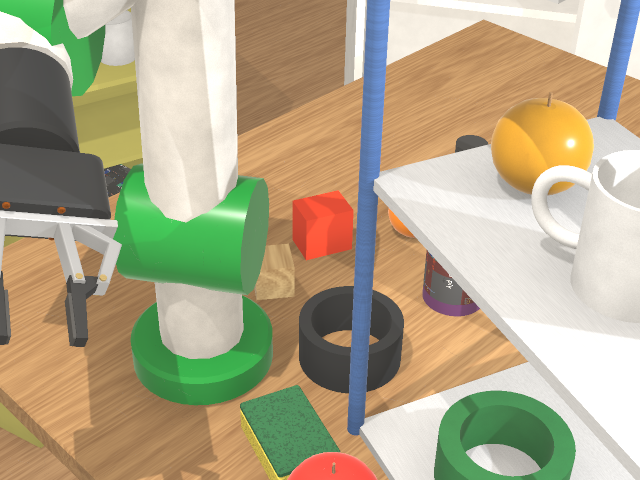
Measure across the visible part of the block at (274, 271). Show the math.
True span ≈ 5.5 cm
Edges: (274, 245), (274, 298)
Span in pixels = 298 - 245 = 53 px
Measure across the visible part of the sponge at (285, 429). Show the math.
True span ≈ 6.2 cm
Edges: (253, 447), (316, 413)
Span in pixels = √((316 - 253)² + (447 - 413)²) = 72 px
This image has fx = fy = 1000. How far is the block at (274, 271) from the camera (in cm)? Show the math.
Distance = focal length × true span / span in pixels = 1000 × 5.5 / 53 = 103.8 cm
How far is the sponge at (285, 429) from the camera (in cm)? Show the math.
Distance = focal length × true span / span in pixels = 1000 × 6.2 / 72 = 86.1 cm
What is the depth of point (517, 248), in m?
0.67
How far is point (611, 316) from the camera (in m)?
0.61
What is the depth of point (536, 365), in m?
0.59
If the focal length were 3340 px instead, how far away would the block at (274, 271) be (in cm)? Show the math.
Distance = focal length × true span / span in pixels = 3340 × 5.5 / 53 = 346.6 cm
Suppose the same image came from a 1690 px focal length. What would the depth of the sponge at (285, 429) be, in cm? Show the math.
Distance = focal length × true span / span in pixels = 1690 × 6.2 / 72 = 145.5 cm
